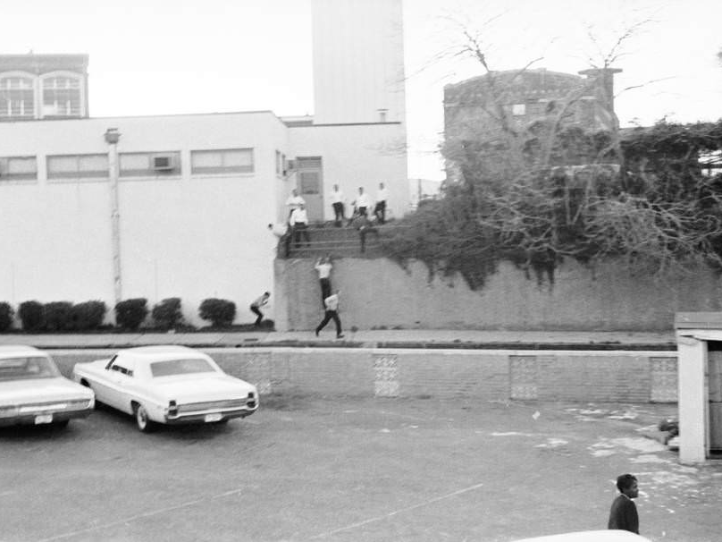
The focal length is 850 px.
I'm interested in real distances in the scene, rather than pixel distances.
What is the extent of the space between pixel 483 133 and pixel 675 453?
1294 centimetres

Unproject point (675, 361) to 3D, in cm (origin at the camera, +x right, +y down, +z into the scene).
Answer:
(565, 163, 1528)

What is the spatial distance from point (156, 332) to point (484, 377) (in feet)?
36.8

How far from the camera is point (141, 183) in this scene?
24935mm

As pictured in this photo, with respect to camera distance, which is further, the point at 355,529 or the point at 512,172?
the point at 512,172

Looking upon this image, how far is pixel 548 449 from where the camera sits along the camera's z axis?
12.4 m

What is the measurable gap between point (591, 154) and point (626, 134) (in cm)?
109

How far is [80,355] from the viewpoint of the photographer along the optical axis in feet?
54.4

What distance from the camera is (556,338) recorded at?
21037 mm

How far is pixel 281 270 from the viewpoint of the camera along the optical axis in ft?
76.1

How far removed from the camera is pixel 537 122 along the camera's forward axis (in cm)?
2355

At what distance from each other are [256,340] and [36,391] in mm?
8939

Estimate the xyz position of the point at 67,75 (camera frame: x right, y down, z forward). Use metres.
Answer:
(-24.91, -16.56, 72.36)

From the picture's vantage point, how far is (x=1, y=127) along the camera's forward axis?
25.2 m

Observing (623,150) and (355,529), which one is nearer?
(355,529)

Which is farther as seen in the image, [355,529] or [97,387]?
[97,387]

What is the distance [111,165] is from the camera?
24.8 m

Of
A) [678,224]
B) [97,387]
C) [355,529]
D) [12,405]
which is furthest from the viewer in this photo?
[678,224]

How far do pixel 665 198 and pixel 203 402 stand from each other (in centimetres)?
1415

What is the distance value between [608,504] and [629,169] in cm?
1439

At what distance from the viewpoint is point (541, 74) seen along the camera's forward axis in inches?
941

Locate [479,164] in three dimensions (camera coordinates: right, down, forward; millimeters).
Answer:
(3203, -2889, 23056)

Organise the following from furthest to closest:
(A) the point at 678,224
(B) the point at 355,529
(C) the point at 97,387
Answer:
1. (A) the point at 678,224
2. (C) the point at 97,387
3. (B) the point at 355,529
